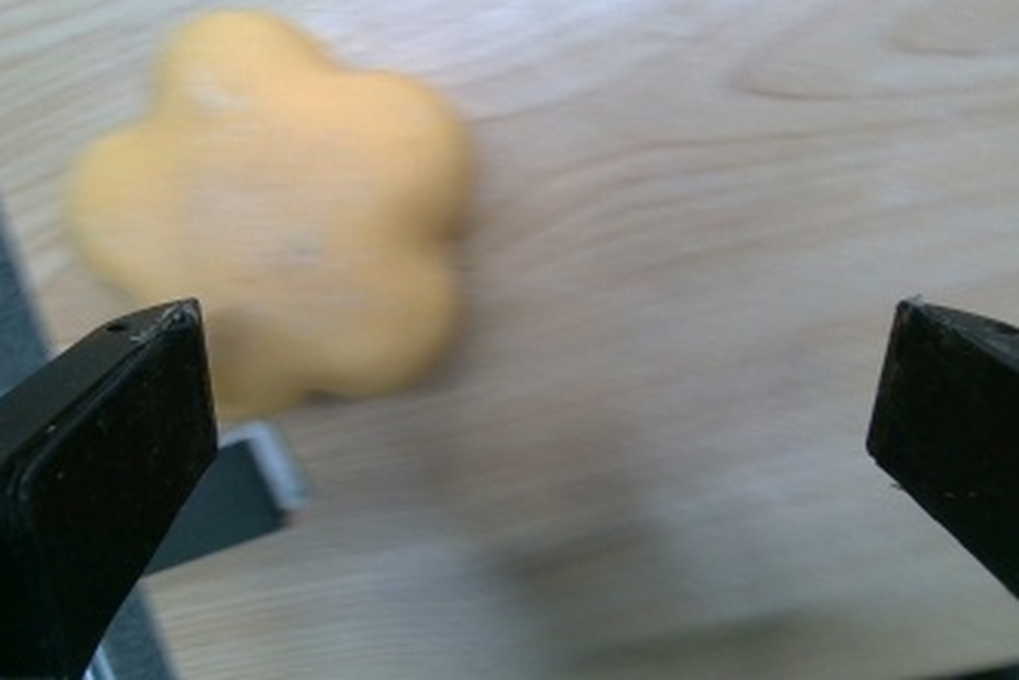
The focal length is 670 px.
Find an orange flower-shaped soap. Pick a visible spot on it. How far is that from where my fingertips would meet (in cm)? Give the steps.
Where the fingertips would meet: at (530, 324), depth ≈ 11.2 cm
Orange flower-shaped soap: at (270, 200), depth ≈ 9.6 cm
Ahead = object depth − fingertip depth = 9.6 − 11.2 = -1.6 cm
Right of the fingertips ≈ -3.9 cm
Down from the fingertips ≈ -1.8 cm
Total distance = √(ahead² + right² + down²) = √((-1.6)² + (-3.9)² + (-1.8)²) = 4.6 cm
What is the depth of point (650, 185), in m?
0.124
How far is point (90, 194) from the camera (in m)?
0.100
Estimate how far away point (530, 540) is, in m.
0.136
